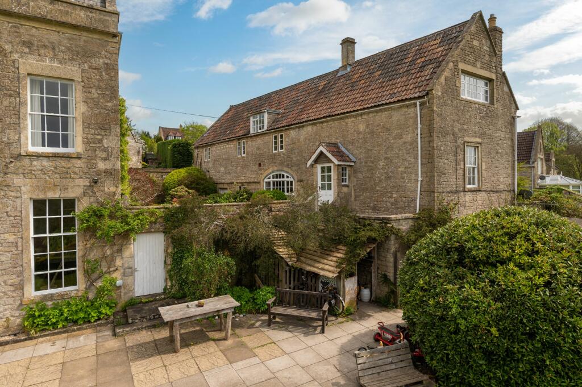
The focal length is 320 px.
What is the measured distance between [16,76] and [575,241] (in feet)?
43.4

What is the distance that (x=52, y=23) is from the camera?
874 centimetres

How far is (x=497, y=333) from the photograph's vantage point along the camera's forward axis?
16.2ft

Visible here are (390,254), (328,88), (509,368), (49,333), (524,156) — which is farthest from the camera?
(524,156)

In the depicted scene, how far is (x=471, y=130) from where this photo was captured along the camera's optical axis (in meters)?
14.1

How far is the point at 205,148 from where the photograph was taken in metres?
27.5

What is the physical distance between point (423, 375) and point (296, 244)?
5.16 m

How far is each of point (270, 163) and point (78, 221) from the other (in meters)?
12.4

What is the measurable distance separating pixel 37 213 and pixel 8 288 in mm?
2031

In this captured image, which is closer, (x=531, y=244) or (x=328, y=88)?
(x=531, y=244)

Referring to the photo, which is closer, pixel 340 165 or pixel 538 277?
pixel 538 277

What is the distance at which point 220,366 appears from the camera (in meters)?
6.98

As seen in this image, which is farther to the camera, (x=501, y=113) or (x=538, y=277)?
(x=501, y=113)

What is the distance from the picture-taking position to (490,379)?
5.09m

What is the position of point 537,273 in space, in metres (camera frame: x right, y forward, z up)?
(4.00, 5.16, -1.30)

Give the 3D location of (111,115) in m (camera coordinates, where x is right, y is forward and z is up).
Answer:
(-5.40, 9.59, 2.36)

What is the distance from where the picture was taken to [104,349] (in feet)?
25.3

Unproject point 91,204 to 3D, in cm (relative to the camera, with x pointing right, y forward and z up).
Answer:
(-578, 922, -33)

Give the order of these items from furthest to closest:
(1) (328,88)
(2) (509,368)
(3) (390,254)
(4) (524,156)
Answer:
(4) (524,156), (1) (328,88), (3) (390,254), (2) (509,368)

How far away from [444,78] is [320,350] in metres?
11.4

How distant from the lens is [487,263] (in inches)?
233

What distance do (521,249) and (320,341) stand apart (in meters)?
5.02

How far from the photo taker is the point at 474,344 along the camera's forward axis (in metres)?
5.16
